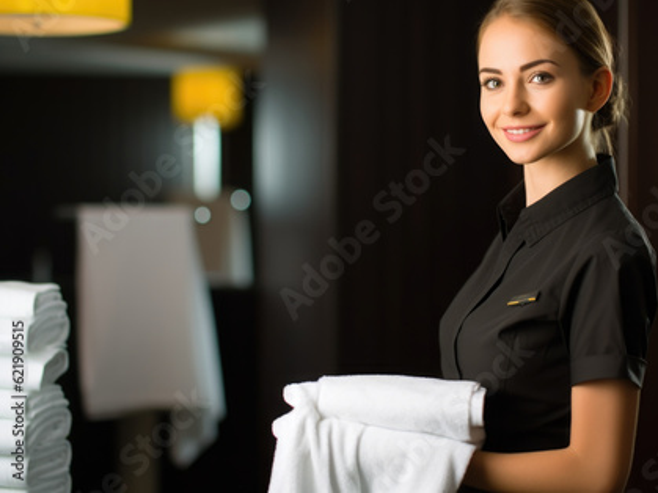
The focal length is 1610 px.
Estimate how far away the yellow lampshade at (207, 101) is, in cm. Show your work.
Endpoints: (170, 97), (243, 97)
Physical span ≈ 26.1 cm
Span in pixels = 243 - 170 = 73 px
Distance = focal length * physical span / span in pixels = 1610 * 26.1 / 73 = 575.6 cm
